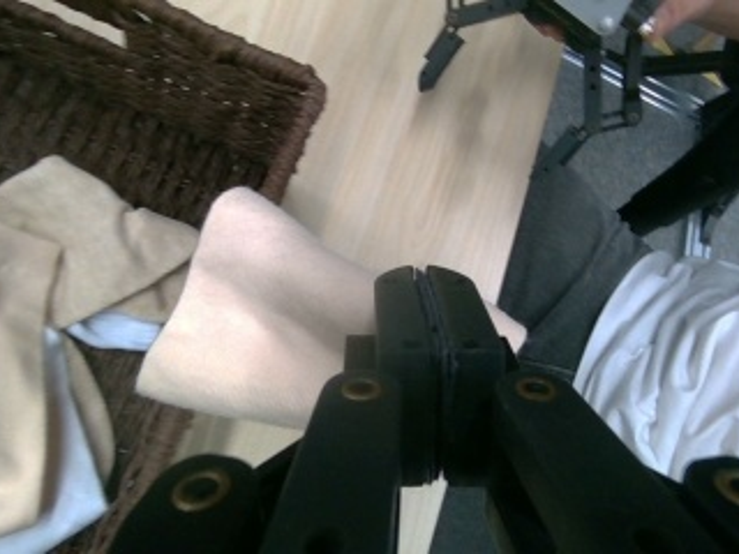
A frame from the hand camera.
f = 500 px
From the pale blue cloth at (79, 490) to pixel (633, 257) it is 474 millimeters.
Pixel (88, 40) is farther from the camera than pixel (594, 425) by 177 millimeters.
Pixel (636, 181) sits 1265 millimeters from the camera.
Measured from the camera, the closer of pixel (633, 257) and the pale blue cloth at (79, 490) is the pale blue cloth at (79, 490).
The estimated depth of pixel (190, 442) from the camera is 281 millimeters.
